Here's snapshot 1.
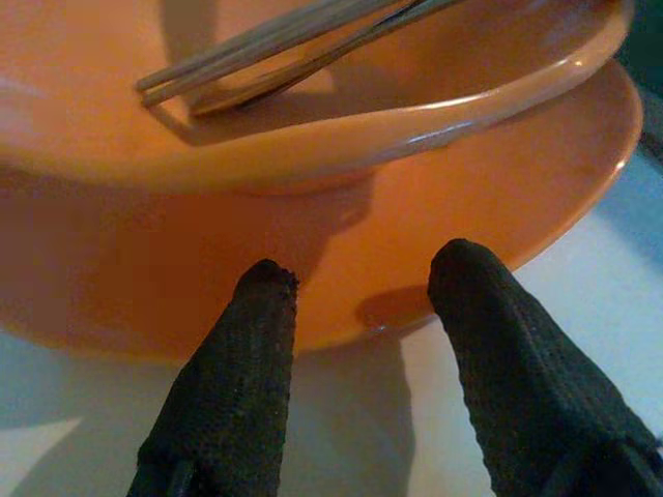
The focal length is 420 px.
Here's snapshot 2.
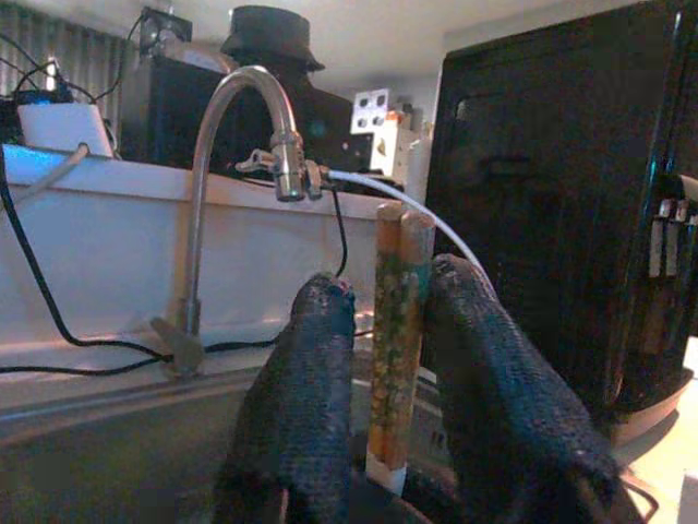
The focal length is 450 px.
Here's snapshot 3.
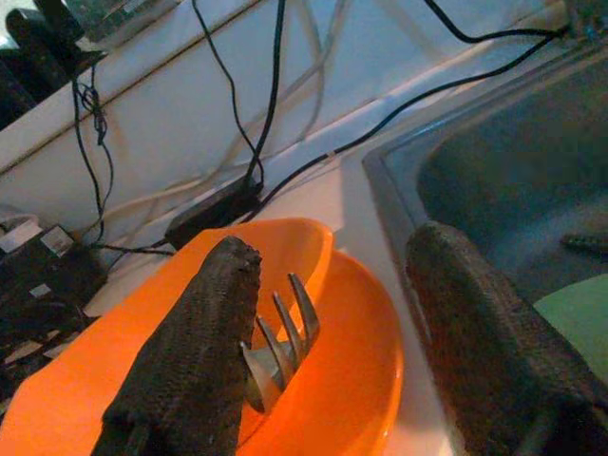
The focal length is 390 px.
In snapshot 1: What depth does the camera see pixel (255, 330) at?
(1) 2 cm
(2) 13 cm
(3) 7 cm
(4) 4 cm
3
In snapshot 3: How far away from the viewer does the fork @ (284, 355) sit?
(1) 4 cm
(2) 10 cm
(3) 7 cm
2
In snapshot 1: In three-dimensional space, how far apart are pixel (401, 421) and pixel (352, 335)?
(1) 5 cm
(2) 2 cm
2
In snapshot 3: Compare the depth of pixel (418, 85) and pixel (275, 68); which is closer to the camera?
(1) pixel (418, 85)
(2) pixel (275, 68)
2
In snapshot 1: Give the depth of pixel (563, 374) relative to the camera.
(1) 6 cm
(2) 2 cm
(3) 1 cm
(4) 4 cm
1
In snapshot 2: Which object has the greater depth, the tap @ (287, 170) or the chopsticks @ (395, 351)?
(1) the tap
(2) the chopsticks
1
